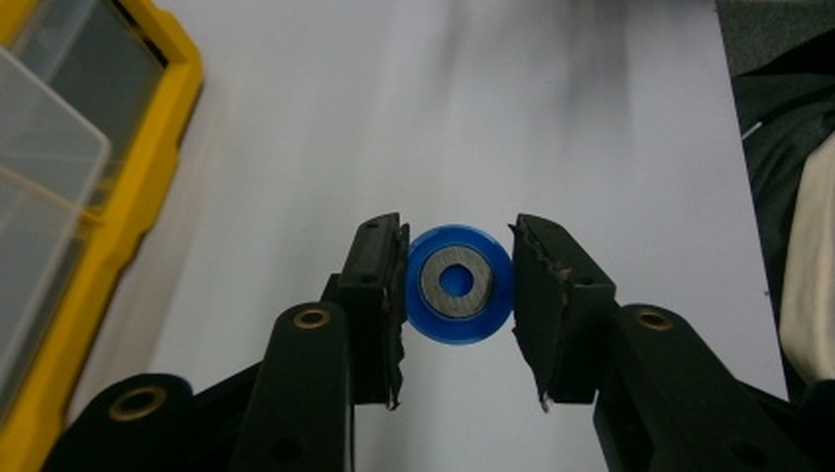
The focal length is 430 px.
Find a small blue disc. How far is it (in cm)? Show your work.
Position in the image: (449, 329)
Edge pixels: (459, 225), (459, 343)
Apparent size = 343 − 225 = 118 px
True size ≈ 2.5 cm
Distance = focal length × true size / apparent size = 430 × 2.5 / 118 = 9.1 cm
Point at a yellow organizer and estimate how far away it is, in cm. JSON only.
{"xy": [117, 219], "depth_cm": 24.3}
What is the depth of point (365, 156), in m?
0.272
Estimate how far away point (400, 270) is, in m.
0.083
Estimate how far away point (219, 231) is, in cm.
26.2
